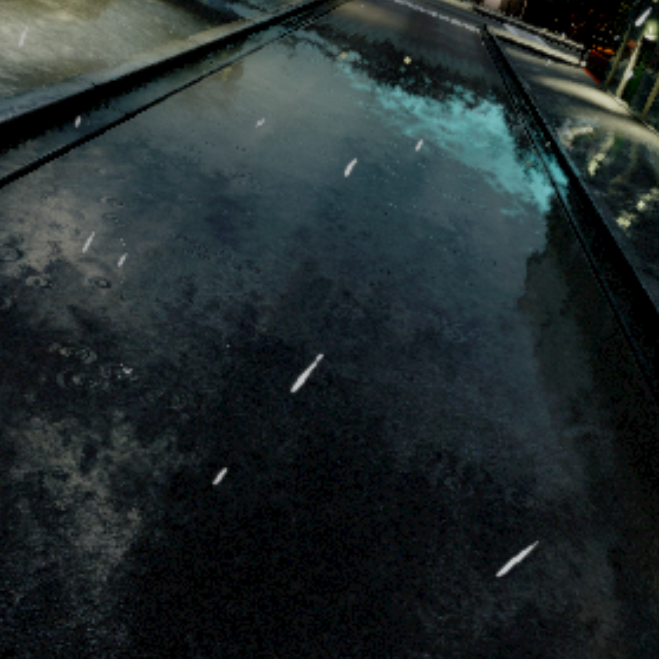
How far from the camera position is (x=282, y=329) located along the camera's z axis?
6600mm

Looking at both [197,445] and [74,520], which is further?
[197,445]

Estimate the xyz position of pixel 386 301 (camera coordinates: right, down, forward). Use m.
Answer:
(0.60, -0.23, 7.78)

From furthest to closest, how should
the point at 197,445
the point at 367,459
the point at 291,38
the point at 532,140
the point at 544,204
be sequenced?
the point at 291,38 → the point at 532,140 → the point at 544,204 → the point at 367,459 → the point at 197,445

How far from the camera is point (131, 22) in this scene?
16868mm

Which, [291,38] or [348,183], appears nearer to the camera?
[348,183]

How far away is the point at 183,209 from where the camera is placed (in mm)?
8481

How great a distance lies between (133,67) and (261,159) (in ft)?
8.40

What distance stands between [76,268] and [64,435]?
2.33 metres

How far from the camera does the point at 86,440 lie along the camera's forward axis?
15.1 feet

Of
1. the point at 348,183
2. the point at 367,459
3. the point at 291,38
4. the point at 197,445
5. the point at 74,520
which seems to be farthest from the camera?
the point at 291,38

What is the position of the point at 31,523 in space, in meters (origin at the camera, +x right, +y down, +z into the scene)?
(-1.50, 1.00, 3.89)

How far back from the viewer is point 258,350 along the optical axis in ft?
20.2

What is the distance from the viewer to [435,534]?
4.58 metres

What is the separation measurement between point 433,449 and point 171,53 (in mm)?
10268

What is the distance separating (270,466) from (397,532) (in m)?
0.93

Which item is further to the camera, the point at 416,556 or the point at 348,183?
the point at 348,183

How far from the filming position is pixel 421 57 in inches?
1059

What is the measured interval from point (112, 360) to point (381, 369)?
2.15m

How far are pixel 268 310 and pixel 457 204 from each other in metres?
5.87

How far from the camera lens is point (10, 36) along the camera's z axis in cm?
1319

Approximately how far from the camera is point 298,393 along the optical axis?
573 centimetres

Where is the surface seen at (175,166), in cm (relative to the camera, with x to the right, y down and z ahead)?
(-173, -178, 965)
